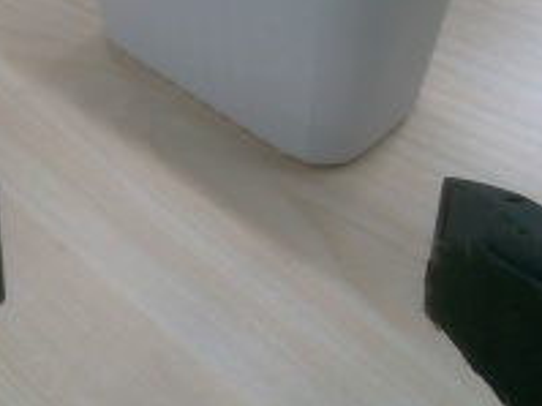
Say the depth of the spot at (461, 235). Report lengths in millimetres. 95 mm.
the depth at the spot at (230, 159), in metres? 0.232 m.
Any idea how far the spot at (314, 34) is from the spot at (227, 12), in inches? 1.3 in.
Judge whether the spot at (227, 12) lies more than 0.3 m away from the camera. No.
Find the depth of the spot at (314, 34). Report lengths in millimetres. 178 mm.
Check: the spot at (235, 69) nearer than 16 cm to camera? No.
